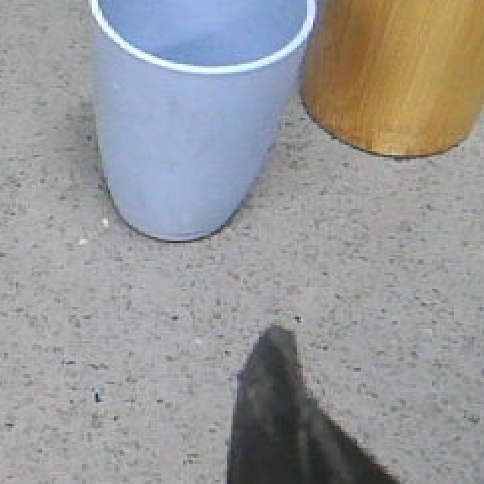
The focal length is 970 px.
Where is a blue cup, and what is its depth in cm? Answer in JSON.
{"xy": [202, 12], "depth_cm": 37.7}
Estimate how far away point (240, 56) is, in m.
0.38
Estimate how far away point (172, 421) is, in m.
0.35
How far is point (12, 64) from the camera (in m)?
0.47
